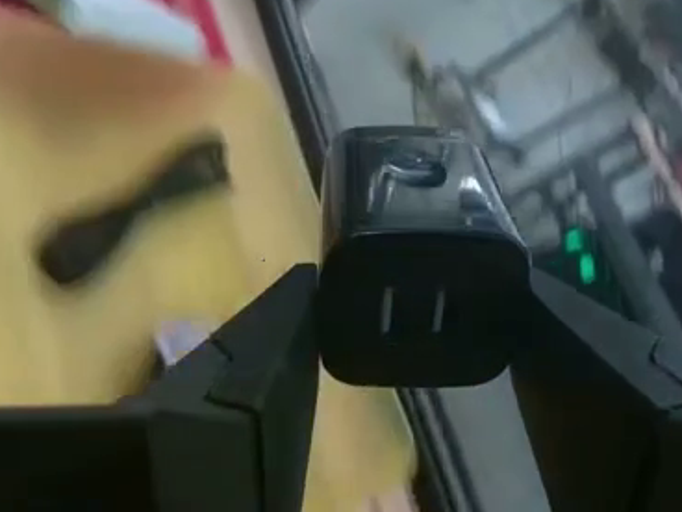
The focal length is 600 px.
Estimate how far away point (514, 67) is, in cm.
321.2
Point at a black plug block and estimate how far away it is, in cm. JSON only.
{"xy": [421, 247], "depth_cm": 9.0}
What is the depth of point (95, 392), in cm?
27.9
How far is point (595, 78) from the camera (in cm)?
296.3
